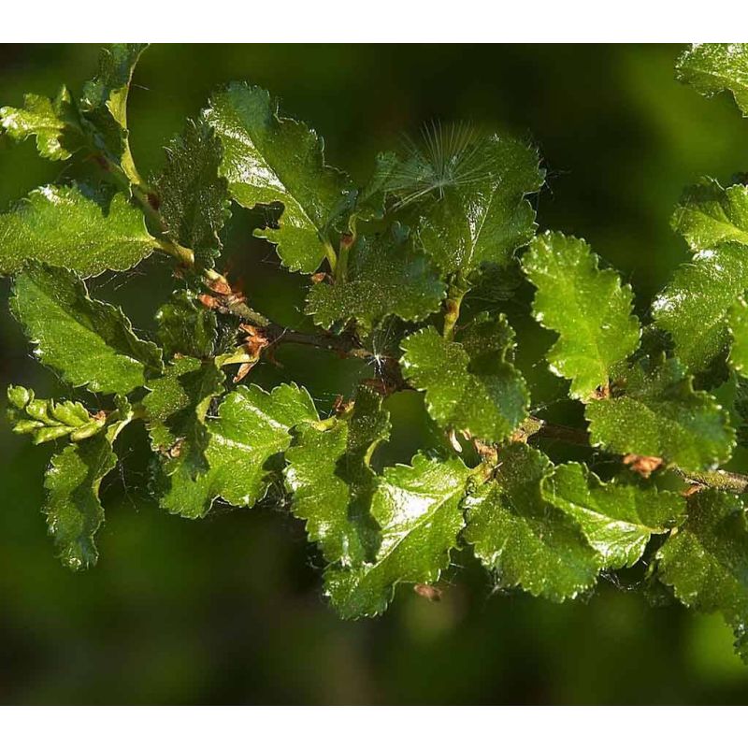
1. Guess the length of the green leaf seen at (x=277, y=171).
22 millimeters
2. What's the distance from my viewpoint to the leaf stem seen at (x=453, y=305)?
168 millimeters
